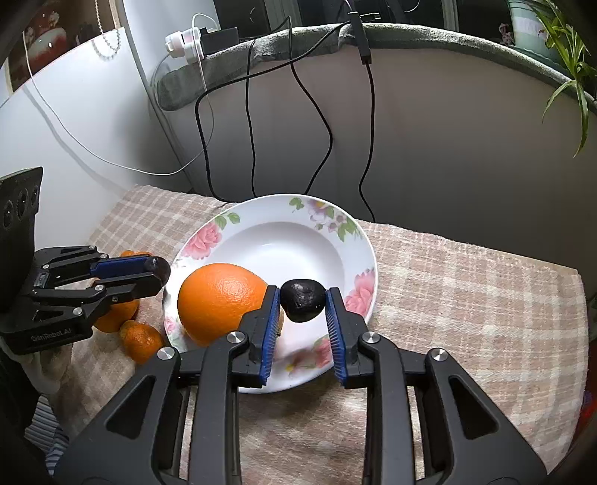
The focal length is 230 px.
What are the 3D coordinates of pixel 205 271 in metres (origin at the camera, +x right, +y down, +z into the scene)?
(-0.061, 0.022, 0.137)

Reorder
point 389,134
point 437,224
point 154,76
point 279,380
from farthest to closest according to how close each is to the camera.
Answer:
point 154,76
point 437,224
point 389,134
point 279,380

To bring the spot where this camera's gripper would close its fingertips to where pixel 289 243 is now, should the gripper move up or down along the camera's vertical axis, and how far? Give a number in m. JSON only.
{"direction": "up", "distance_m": 0.029}

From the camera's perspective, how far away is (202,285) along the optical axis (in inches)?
5.00

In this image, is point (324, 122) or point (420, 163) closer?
point (420, 163)

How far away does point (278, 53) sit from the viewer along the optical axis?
23.1cm

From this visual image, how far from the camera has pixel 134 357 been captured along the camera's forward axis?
0.452 feet

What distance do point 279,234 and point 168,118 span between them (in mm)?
450

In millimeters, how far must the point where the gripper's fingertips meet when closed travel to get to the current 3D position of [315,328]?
37

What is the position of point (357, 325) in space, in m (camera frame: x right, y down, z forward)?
(0.024, 0.037, 0.088)

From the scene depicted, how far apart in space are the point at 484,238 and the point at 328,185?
29.4cm

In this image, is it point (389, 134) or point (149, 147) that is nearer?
point (389, 134)

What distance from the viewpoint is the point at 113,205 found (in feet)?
1.25

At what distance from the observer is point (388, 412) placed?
0.04 m

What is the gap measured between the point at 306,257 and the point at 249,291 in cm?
8.3

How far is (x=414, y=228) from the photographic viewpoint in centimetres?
36.4

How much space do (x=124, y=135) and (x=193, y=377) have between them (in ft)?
1.78

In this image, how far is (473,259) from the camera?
0.17 meters

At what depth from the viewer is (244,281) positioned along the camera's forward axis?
131mm

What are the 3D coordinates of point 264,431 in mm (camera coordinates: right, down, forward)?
(-25, 137, 116)

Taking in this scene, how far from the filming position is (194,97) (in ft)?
1.11

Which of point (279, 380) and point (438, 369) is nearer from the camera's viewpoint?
point (438, 369)

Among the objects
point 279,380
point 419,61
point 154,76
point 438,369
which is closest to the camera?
point 438,369

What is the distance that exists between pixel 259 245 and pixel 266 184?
0.26 m

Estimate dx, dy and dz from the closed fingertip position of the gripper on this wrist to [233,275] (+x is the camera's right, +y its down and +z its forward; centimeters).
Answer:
(-4.2, -1.2, 0.3)

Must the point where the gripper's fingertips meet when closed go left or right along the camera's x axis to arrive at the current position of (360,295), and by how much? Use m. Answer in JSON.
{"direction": "right", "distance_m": 0.040}

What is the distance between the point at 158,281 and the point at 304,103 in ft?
0.95
